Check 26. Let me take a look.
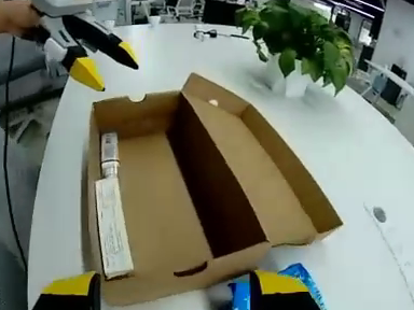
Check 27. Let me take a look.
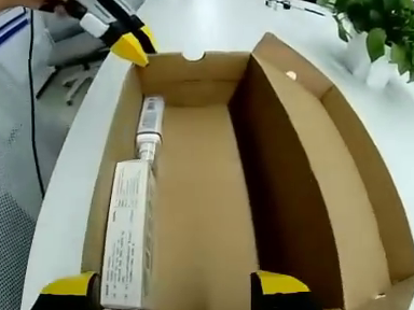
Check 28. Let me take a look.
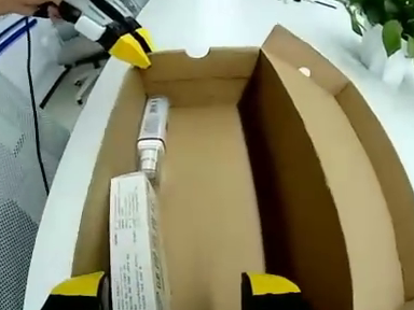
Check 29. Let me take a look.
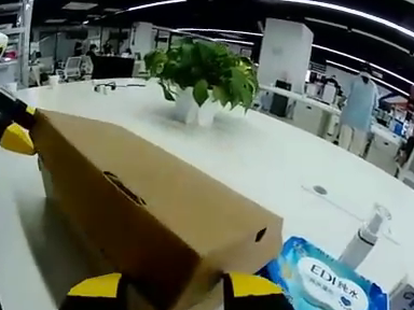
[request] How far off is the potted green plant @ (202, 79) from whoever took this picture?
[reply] ~64.6 centimeters
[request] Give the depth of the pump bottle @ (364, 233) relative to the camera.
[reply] ~21.7 centimeters
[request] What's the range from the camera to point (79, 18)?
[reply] ~496.3 centimeters
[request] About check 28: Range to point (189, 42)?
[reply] ~46.5 centimeters
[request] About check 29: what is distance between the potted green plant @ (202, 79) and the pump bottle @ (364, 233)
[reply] ~57.0 centimeters
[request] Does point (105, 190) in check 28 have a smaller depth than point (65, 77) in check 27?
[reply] yes
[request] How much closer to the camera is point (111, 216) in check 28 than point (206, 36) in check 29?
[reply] 574.7 centimeters
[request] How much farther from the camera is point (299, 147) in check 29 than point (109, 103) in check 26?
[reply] 42.4 centimeters
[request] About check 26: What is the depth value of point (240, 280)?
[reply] ~23.8 centimeters
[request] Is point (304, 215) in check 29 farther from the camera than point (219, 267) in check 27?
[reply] yes
